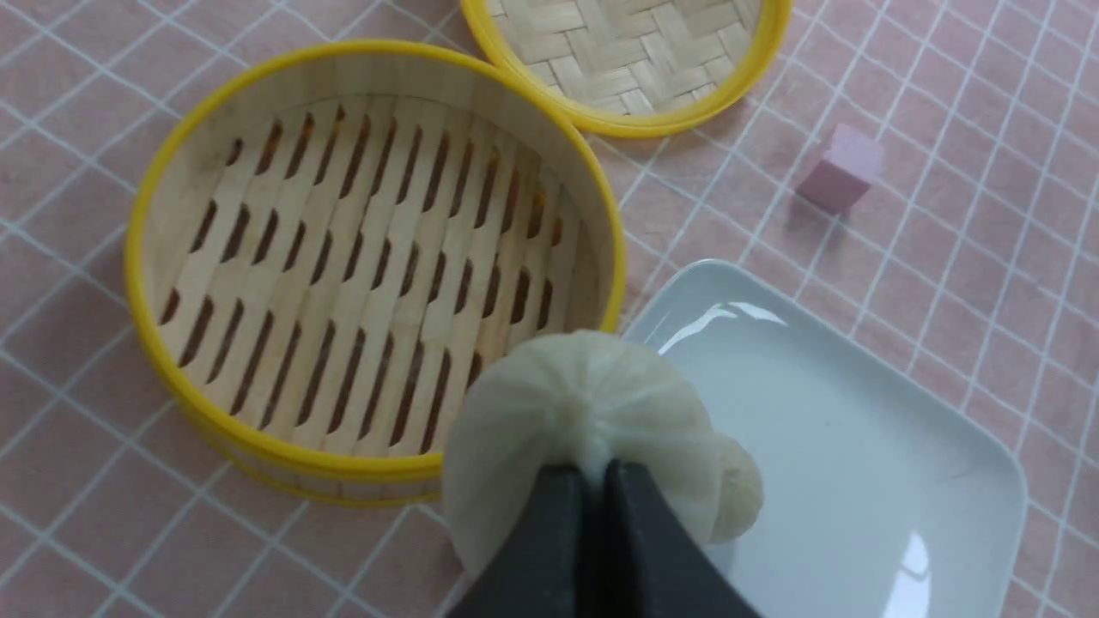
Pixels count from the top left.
Query: Not the length, the width: how wide is the pink cube?
Result: Around 3.7 cm across.
Query: What's the range from the camera to the pink cube?
Result: The pink cube sits about 45.4 cm away.
